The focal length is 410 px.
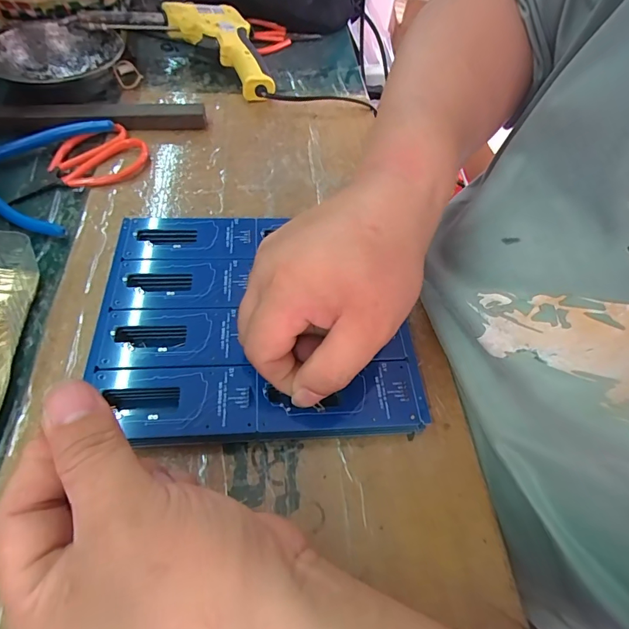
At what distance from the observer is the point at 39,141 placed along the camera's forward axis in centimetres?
35.2

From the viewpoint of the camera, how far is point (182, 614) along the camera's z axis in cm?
11.7

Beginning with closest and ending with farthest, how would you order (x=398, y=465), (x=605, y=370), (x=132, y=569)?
(x=132, y=569) → (x=605, y=370) → (x=398, y=465)

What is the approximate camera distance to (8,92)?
0.394 metres

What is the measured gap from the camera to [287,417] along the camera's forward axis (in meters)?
0.228

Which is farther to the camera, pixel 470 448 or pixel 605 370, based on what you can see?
pixel 470 448

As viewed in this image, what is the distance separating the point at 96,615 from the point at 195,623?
0.029 m

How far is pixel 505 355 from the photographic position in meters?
0.215

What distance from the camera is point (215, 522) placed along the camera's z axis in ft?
0.433

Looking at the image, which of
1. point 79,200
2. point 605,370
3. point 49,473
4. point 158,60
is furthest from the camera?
point 158,60

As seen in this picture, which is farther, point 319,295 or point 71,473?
point 319,295

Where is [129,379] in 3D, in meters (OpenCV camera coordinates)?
(-0.104, 0.036, 0.230)

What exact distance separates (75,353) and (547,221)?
0.962 ft

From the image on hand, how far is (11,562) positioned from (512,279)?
0.867 feet

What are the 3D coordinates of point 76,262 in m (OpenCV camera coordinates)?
(-0.172, -0.038, 0.294)

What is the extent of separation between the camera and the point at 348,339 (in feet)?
0.656

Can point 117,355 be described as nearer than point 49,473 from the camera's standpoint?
No

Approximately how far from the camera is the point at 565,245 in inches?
8.98

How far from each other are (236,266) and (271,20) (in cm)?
40.8

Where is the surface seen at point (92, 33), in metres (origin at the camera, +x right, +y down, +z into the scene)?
(-0.231, -0.292, 0.420)

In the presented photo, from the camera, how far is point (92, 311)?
0.902 ft

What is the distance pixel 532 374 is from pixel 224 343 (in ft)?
0.549

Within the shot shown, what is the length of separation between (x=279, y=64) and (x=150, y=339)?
1.283 feet
